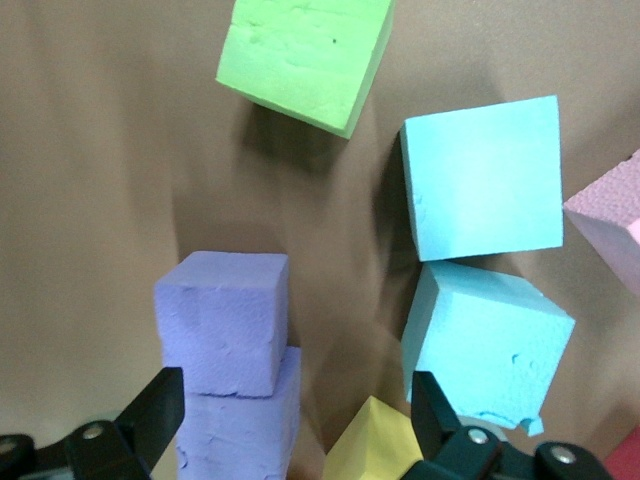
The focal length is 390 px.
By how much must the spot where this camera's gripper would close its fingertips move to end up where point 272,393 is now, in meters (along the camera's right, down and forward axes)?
(-0.015, 0.014, 0.032)

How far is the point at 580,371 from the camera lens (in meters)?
0.230

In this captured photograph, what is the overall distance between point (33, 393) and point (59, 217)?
0.468 ft

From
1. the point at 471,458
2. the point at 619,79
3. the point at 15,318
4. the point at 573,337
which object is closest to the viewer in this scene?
the point at 471,458

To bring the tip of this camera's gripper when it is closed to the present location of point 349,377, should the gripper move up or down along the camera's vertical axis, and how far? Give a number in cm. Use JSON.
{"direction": "down", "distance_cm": 2.4}

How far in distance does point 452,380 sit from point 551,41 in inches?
6.90

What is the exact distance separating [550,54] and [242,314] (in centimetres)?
20.2

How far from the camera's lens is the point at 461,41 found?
200mm

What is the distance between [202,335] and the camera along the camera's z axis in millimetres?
189

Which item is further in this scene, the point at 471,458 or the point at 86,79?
the point at 86,79

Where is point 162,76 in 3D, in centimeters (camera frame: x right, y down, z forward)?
(-9.4, -9.8, 22.4)

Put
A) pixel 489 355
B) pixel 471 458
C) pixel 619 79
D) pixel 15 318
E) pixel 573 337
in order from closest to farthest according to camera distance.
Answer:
pixel 471 458, pixel 489 355, pixel 619 79, pixel 573 337, pixel 15 318

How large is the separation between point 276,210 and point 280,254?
1.07 inches

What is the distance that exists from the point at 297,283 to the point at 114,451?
0.154 m

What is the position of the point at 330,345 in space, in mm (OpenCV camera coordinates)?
(5, 65, 249)

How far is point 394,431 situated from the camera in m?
0.233

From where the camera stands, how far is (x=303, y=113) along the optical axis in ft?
0.537

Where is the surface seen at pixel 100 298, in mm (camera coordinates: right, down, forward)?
(-152, 37, 262)

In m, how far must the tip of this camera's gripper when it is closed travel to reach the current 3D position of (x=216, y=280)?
0.067

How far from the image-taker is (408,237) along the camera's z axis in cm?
22.7

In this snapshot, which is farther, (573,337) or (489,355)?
(573,337)

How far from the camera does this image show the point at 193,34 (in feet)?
0.711

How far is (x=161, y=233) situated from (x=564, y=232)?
239mm

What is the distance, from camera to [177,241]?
0.245 meters

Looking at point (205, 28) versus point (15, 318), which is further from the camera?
point (15, 318)

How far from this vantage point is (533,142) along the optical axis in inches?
6.03

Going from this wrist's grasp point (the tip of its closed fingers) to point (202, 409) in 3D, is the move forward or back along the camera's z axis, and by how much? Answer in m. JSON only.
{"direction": "forward", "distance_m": 0.036}
